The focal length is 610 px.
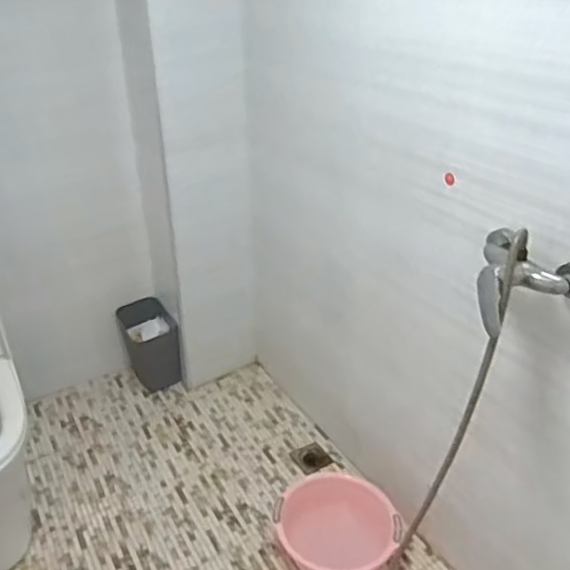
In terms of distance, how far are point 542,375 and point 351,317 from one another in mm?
581

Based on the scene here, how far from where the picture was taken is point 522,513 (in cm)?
129.4

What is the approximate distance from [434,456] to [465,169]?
2.166ft

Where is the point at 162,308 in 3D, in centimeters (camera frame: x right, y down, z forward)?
(-40.7, 7.6, 199.1)

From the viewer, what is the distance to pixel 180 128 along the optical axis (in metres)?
1.607

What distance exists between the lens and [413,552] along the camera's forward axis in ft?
5.081

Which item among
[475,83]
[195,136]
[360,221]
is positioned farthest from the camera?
[195,136]

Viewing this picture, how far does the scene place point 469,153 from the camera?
1111 millimetres

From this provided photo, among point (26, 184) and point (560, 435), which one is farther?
point (26, 184)

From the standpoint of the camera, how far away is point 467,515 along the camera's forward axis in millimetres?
1410

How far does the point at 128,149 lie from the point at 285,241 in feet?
1.882

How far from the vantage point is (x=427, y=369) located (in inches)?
54.07

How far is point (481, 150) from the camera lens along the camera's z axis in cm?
108.4

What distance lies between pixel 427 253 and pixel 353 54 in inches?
17.48

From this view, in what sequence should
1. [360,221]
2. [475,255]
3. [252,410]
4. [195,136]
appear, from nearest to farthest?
1. [475,255]
2. [360,221]
3. [195,136]
4. [252,410]

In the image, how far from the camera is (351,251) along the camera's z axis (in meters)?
1.540

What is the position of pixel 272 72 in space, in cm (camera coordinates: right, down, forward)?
(-3.2, -53.6, 150.9)

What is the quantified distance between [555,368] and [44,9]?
1.480m

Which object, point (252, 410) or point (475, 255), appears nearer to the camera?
point (475, 255)

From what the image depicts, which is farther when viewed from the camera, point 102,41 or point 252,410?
point 252,410

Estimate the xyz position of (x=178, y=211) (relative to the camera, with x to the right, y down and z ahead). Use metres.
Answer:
(-0.307, -0.213, 1.715)

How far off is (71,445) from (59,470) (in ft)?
0.307

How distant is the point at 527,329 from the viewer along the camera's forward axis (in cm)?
109.2
